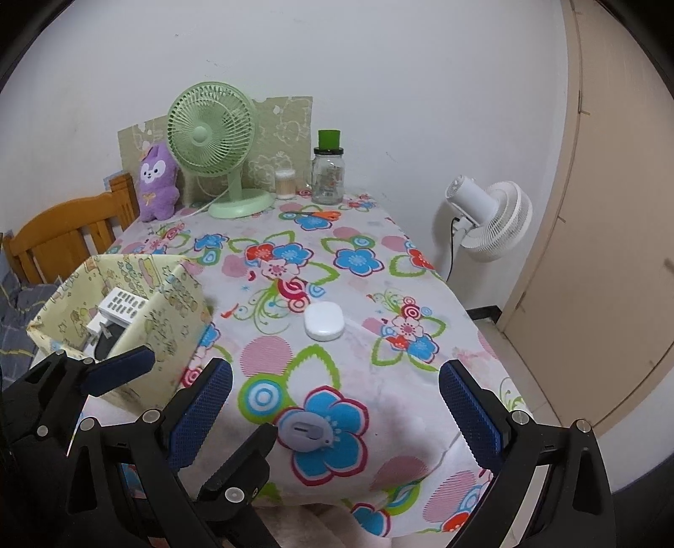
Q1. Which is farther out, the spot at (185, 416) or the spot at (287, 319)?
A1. spot at (287, 319)

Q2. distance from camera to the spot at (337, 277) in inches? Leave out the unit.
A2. 15.1

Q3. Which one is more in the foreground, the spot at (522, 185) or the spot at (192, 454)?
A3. spot at (192, 454)

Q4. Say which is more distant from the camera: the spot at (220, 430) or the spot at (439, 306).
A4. spot at (439, 306)

